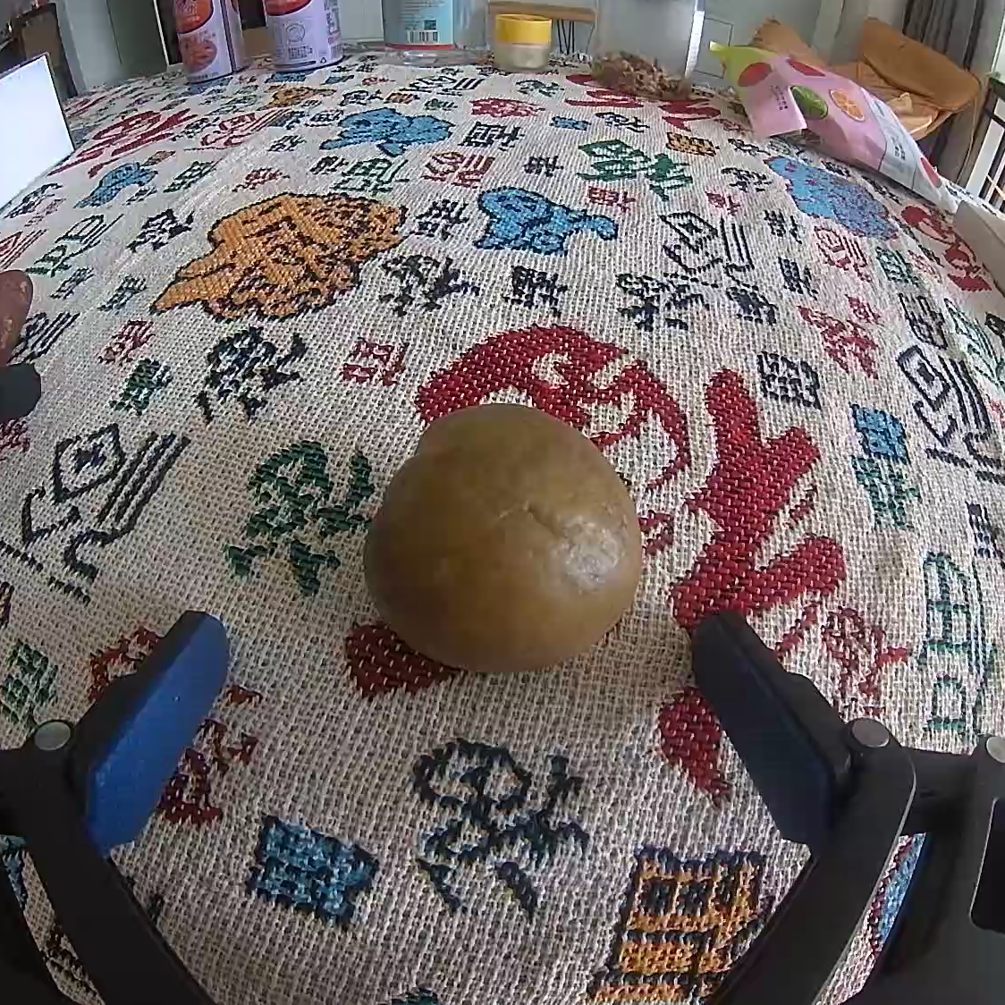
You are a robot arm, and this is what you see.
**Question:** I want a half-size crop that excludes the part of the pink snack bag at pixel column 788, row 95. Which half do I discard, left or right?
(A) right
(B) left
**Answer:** A

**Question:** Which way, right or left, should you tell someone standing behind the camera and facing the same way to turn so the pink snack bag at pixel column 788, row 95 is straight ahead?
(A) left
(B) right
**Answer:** B

